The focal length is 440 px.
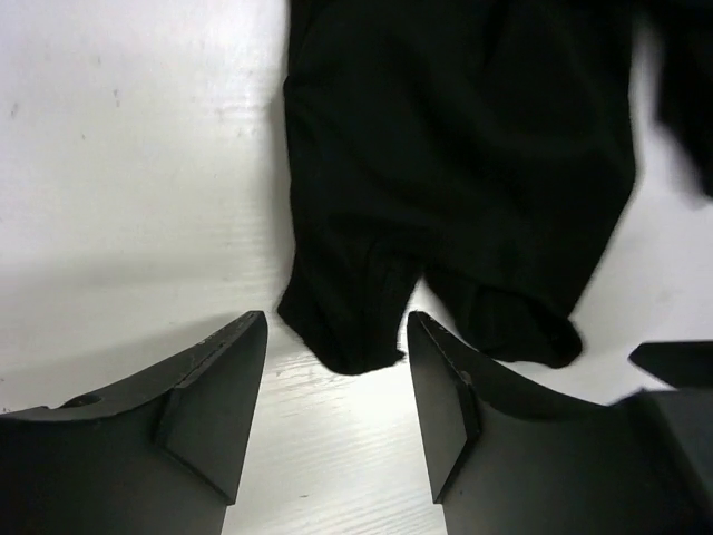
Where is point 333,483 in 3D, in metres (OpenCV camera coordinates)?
(-0.006, 0.093, 0.191)

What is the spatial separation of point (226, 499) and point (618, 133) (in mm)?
208

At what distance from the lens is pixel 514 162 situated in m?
0.176

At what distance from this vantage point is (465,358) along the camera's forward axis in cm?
9.7

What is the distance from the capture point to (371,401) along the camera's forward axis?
190 mm

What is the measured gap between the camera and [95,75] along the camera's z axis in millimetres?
135

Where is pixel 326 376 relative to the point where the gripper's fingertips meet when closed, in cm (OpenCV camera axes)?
(-0.4, 2.6, 3.1)

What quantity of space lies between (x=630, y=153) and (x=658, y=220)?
0.055m

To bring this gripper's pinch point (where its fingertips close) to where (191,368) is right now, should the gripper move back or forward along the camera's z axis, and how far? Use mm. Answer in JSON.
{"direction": "back", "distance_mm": 56}

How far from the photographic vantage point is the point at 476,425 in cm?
7.2

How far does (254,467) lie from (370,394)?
0.186 ft

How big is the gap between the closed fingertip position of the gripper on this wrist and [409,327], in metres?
0.027

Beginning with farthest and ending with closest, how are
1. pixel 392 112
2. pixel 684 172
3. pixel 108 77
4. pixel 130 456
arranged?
1. pixel 684 172
2. pixel 392 112
3. pixel 108 77
4. pixel 130 456

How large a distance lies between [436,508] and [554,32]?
22.0 cm

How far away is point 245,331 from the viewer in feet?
0.409

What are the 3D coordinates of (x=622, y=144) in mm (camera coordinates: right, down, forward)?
(121, -57, 190)

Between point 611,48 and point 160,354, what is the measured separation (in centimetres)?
22.7

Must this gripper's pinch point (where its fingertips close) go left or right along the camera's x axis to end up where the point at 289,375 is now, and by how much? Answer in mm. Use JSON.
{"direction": "left", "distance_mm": 19}

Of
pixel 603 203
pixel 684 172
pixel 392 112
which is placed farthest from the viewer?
pixel 684 172

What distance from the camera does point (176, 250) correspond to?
15.3 centimetres

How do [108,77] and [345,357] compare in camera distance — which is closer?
[108,77]

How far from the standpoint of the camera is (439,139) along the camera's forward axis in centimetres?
17.3

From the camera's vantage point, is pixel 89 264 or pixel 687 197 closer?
pixel 89 264

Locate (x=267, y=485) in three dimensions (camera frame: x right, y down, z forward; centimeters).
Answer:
(-3.4, 8.9, 18.1)

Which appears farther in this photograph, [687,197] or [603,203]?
[687,197]

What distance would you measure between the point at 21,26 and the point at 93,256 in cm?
7.0

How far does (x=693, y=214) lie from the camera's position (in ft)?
0.762
